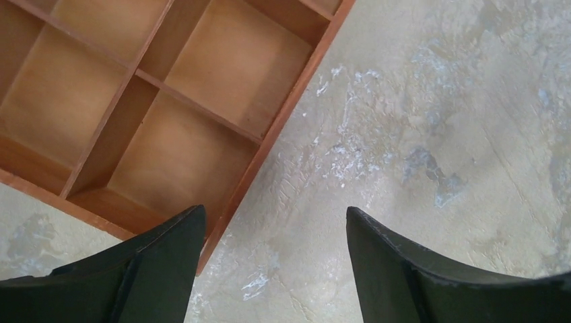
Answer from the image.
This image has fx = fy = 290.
The camera sees the spot at pixel (551, 155) at a depth of ten inches.
Seen from the camera, the spot at pixel (468, 110) lies at a depth of nine inches.
The vector from the spot at pixel (551, 155) to the spot at pixel (256, 69) has a length of ten inches.
The depth at the spot at pixel (216, 13) is eight inches.
The depth of the spot at pixel (256, 69) is eight inches.
